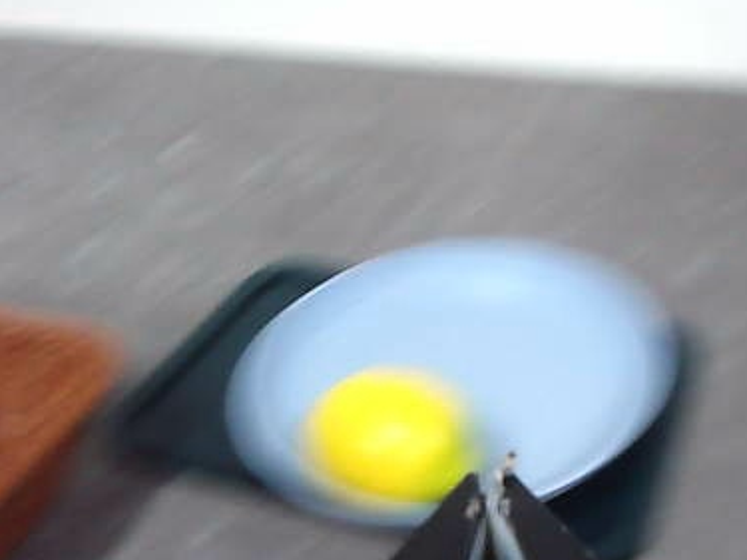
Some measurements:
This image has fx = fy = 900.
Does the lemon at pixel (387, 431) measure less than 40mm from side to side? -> no
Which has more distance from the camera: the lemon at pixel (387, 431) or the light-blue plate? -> the light-blue plate
